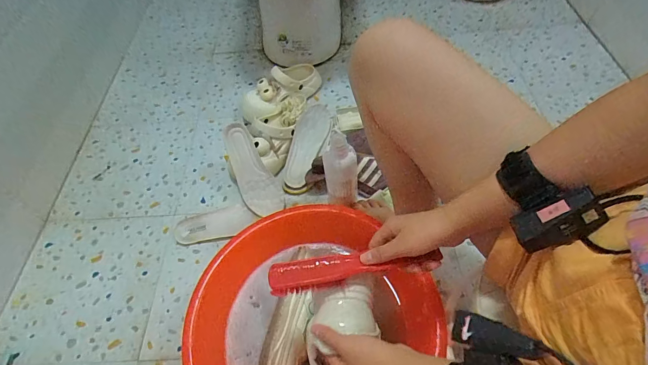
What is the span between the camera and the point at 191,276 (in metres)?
0.717

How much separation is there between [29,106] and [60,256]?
0.488 m

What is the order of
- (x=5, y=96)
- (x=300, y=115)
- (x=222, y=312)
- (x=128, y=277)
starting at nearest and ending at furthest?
(x=222, y=312) → (x=128, y=277) → (x=300, y=115) → (x=5, y=96)

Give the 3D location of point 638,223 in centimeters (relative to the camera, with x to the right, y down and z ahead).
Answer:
(20.2, 2.6, 22.8)

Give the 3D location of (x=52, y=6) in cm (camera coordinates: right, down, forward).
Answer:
(-84.4, -54.5, 110.6)

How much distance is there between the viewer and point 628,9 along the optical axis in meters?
1.035

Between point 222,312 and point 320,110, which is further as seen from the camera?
point 320,110

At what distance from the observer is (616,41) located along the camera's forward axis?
3.352 ft

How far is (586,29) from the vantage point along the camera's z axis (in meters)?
1.040

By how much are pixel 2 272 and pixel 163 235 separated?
316mm

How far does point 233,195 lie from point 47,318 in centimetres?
41.9

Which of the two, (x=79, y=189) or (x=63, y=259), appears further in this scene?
(x=79, y=189)

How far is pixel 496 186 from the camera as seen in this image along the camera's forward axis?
1.213 feet

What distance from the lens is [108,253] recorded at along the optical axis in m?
0.759

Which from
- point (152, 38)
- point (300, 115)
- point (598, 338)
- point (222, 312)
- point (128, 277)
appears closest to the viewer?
point (598, 338)

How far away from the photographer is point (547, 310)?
320mm

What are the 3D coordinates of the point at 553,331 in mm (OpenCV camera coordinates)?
(202, 132, 314)

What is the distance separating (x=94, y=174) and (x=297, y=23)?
0.780 metres

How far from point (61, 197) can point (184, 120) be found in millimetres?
342

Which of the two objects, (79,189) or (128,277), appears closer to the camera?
(128,277)

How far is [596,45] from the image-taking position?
100.4cm

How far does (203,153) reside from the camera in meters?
0.900

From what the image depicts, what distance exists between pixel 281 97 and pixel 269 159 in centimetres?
17.9
